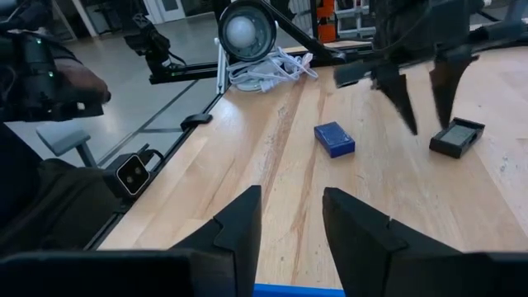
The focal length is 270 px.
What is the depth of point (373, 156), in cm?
34.0
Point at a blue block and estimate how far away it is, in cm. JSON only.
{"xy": [336, 140], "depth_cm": 35.6}
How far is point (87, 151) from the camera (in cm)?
82.6
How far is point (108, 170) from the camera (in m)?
0.340
